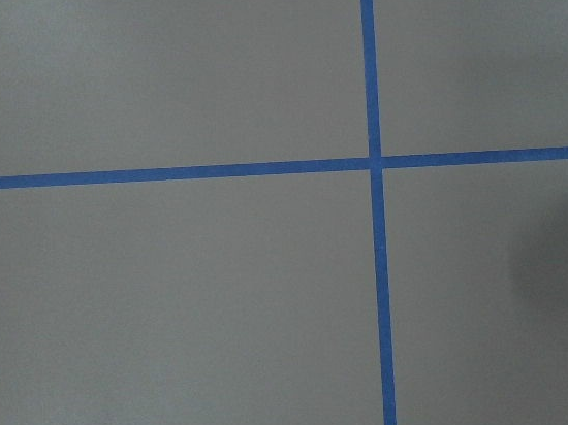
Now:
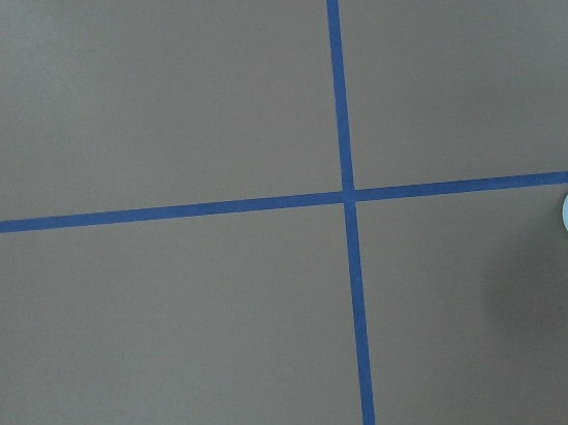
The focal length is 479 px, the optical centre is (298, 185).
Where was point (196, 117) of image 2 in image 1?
[220, 75]
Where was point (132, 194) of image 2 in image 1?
[152, 153]
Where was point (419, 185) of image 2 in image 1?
[448, 153]
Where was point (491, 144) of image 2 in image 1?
[523, 115]
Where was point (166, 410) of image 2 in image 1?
[180, 375]
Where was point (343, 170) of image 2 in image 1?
[370, 136]
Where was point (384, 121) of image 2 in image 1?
[414, 86]
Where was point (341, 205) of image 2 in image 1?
[367, 172]
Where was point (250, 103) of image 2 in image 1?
[276, 64]
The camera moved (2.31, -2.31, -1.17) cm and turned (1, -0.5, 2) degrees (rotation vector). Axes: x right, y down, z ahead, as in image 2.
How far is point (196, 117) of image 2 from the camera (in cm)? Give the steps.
In image 1: (220, 75)
Lens distortion: small
Corrected for the turn = (220, 75) rotated by (-1, 0.5, -2) degrees = (221, 87)
Parallax in y = 87 - 117 = -30 px
Pixels from centre = 87 - 185 = -98 px
Depth = (focal length · move down - pixels from centre · move ahead) / parallax = (479 · (-2.31) - (-98) · (-1.17)) / (-30) = (-1106.49 - 114.66) / (-30) = -1221.15 / (-30) = 40.7 cm
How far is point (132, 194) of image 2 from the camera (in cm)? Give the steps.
In image 1: (152, 153)
Lens distortion: small
Corrected for the turn = (152, 153) rotated by (-1, 0.5, -2) degrees = (156, 166)
Parallax in y = 166 - 194 = -28 px
Pixels from centre = 166 - 185 = -19 px
Depth = (focal length · move down - pixels from centre · move ahead) / parallax = (479 · (-2.31) - (-19) · (-1.17)) / (-28) = (-1106.49 - 22.23) / (-28) = -1128.72 / (-28) = 40.3 cm
